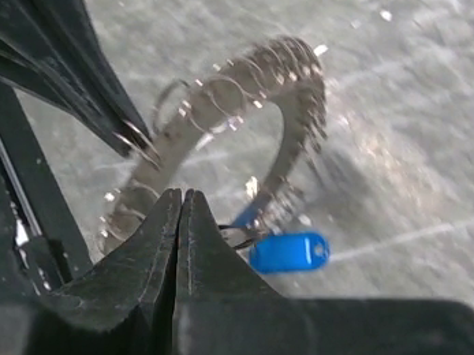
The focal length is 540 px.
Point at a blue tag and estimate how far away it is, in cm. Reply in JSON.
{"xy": [290, 253], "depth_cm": 31.4}
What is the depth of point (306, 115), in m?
0.260
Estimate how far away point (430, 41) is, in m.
0.330
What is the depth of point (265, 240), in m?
0.324
